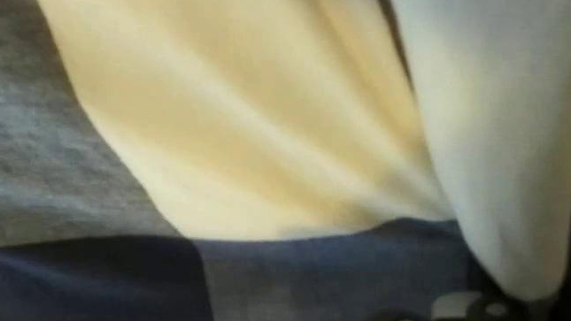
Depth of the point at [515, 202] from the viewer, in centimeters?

11.0 centimeters

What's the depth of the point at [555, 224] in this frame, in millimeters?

111 millimeters

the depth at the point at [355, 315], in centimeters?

13.8 centimeters

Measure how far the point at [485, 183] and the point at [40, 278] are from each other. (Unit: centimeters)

10.4 centimeters

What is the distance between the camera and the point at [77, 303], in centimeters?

15.7 centimeters

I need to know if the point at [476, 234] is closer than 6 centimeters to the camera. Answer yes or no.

no

